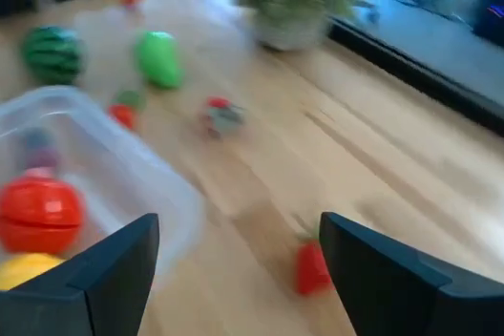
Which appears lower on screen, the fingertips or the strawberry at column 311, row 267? The strawberry at column 311, row 267 is lower in the picture.
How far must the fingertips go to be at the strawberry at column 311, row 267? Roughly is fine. About 10 cm straight-line.
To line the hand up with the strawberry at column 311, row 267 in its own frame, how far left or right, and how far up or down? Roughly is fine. You'd move 5 cm right and 7 cm down.
